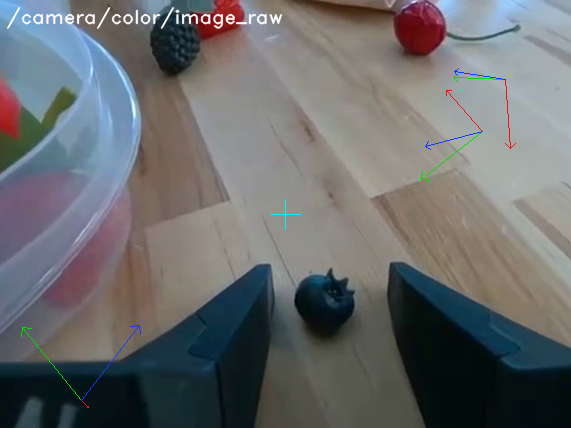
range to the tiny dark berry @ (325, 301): 100 mm
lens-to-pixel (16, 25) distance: 121 mm
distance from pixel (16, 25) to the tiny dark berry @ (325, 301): 125 mm
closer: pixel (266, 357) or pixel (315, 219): pixel (266, 357)
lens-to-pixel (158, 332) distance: 104 mm
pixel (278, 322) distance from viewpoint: 105 mm
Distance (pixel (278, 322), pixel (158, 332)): 32 mm
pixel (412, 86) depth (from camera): 168 mm
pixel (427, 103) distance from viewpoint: 160 mm
